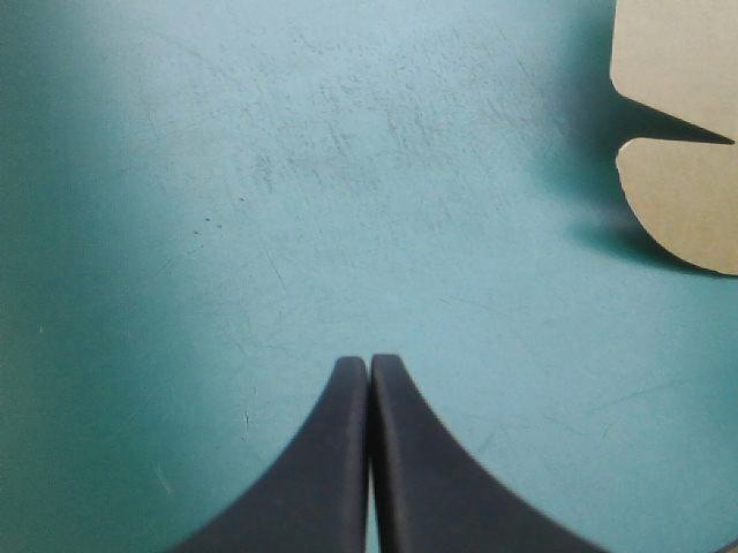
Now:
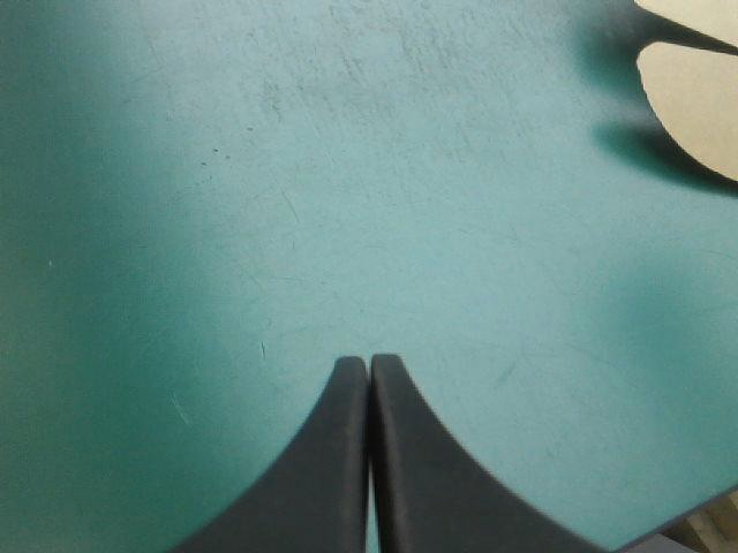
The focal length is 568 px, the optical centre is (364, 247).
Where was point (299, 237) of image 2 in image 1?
[285, 306]
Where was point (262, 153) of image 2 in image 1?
[252, 223]
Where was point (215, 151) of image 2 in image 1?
[207, 220]
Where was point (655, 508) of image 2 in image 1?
out of view
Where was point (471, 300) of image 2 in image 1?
[450, 370]
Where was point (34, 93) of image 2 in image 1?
[34, 162]
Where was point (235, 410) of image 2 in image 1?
[217, 481]
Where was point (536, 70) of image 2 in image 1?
[513, 148]
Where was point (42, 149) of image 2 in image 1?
[39, 216]
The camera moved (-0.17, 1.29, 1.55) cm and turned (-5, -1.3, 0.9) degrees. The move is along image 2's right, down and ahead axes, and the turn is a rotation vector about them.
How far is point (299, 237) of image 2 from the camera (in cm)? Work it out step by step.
Match in image 1: (285, 306)
Lens distortion: small
Without the rotation = (285, 306) rotated by (5, 1.3, -0.9) degrees = (299, 257)
Shift in y = 257 − 237 = 20 px
Pixels from centre = 257 − 247 = 10 px
Depth = (focal length × move down − pixels from centre × move ahead) ÷ shift = (568 × 1.29 − 10 × 1.55) ÷ 20 = (732.72 − 15.5) ÷ 20 = 717.22 ÷ 20 = 35.9 cm
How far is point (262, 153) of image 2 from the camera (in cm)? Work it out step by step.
Match in image 1: (252, 223)
Lens distortion: small
Without the rotation = (252, 223) rotated by (5, 1.3, -0.9) degrees = (264, 175)
Shift in y = 175 − 153 = 22 px
Pixels from centre = 175 − 247 = -72 px
Depth = (focal length × move down − pixels from centre × move ahead) ÷ shift = (568 × 1.29 − (-72) × 1.55) ÷ 22 = (732.72 − (-111.6)) ÷ 22 = 844.32 ÷ 22 = 38.4 cm
